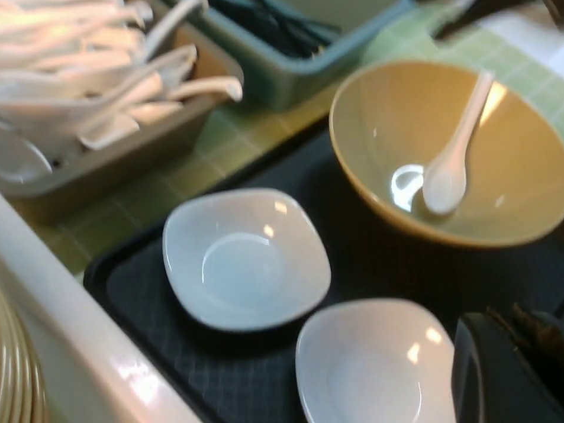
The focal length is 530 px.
Of the spot at pixel (61, 239) and the spot at pixel (477, 132), which has the smaller depth? Answer: The spot at pixel (61, 239)
the spot at pixel (233, 36) vs the spot at pixel (190, 116), which is further away Answer: The spot at pixel (233, 36)
Is it the spot at pixel (402, 80) or the spot at pixel (103, 110) that's farther from the camera? Answer: The spot at pixel (402, 80)
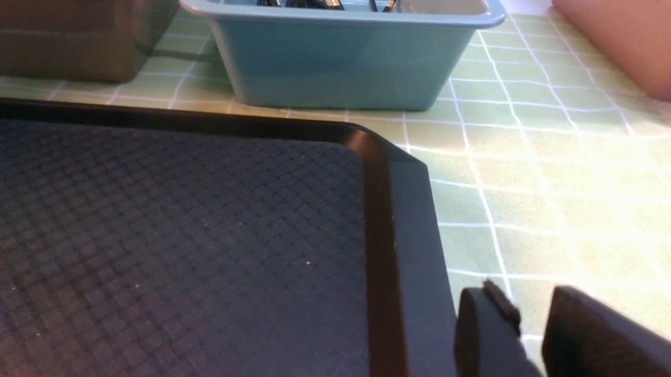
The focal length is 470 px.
Of the spot at pixel (36, 294) and the spot at pixel (69, 88), which has the smaller depth? Answer: The spot at pixel (36, 294)
the spot at pixel (213, 122) vs the spot at pixel (551, 290), which is further away Answer: The spot at pixel (213, 122)
Is it the spot at pixel (496, 148) or the spot at pixel (50, 302) that's farther from the camera? Answer: The spot at pixel (496, 148)
